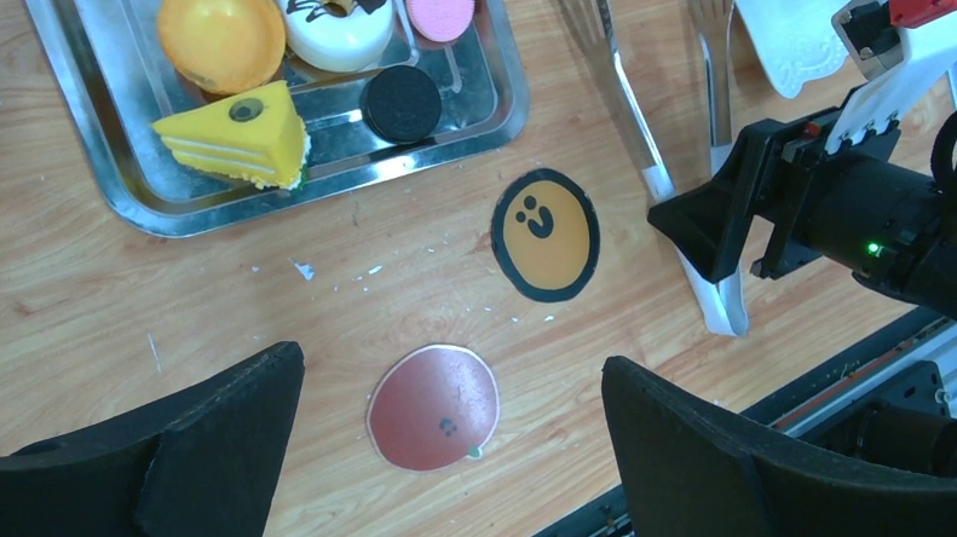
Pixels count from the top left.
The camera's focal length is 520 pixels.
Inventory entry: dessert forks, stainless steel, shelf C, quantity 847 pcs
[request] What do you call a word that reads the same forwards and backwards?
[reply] A palindrome
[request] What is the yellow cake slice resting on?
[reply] The metal tray
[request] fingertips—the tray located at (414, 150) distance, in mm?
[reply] 210 millimetres
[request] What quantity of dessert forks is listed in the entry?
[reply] 847 pcs
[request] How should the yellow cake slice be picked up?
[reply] Grip it gently by its sides so it doesn't get squashed.
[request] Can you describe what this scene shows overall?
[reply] A wooden table is seen from above, with a metal tray of cakes and other sweet-looking items, two flat round pieces like coasters, and some forks. A black robot gripper reaches in from the right, and two dark gripper fingers show at the bottom edge.
